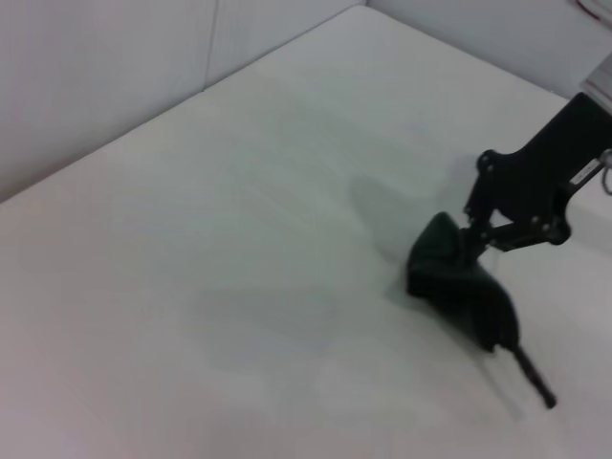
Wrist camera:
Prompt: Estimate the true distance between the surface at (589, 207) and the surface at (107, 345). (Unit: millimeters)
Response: Close to 498 millimeters.

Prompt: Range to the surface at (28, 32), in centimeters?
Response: I'd say 36.7 centimeters.

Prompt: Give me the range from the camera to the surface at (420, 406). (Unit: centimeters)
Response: I'd estimate 38.3 centimeters.

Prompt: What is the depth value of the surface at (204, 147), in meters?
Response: 0.523 meters, roughly.

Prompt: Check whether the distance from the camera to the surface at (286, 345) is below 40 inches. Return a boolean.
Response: true

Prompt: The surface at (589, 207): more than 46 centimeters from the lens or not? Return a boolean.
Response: true

